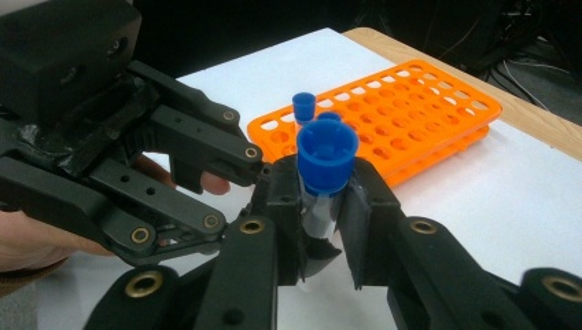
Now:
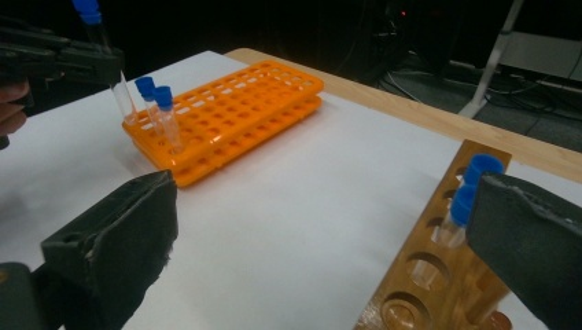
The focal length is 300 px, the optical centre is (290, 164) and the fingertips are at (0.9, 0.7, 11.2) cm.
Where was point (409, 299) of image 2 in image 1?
out of view
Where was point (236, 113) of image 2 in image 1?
[389, 138]
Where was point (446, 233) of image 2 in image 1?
out of view
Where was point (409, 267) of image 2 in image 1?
out of view
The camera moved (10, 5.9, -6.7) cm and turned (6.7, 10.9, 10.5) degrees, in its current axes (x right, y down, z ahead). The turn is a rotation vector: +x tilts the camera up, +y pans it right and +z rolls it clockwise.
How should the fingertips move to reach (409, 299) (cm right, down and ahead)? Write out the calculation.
Same point in image 1: out of view, so can't triangulate
Estimated depth: about 15.1 cm
Right of the camera = (x - centre x) * depth / focal length = (409 - 290) * 15.1 / 300 = 6.0 cm
Down from the camera = (y - centre y) * depth / focal length = (299 - 164) * 15.1 / 300 = 6.8 cm
Offset = (right, down, depth) - fingertips = (6.0, 6.8, 15.1) - (0.9, 0.7, 11.2) = (5.1, 6.1, 3.9) cm
Between the fingers? no
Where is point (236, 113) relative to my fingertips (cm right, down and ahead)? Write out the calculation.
Same point in image 1: (389, 138)
Lens distortion: small
Without the rotation = (389, 138) rotated by (-6.7, -10.9, -10.5) degrees = (326, 162)
Disparity in x = 326 - 236 = 90 px
Pixels from centre = 326 - 290 = 36 px
Depth = (focal length * move right - pixels from centre * move ahead) / disparity = (300 * 10 - 36 * (-6.7)) / 90 = (3000 - (-241.2)) / 90 = 3241.2 / 90 = 36.0 cm
Right of the camera = (x - centre x) * depth / focal length = (236 - 290) * 36.0 / 300 = -6.5 cm
Down from the camera = (y - centre y) * depth / focal length = (113 - 164) * 36.0 / 300 = -6.1 cm
Offset = (right, down, depth) - fingertips = (-6.5, -6.1, 36.0) - (0.9, 0.7, 11.2) = (-7.4, -6.8, 24.8) cm
Between the fingers? no
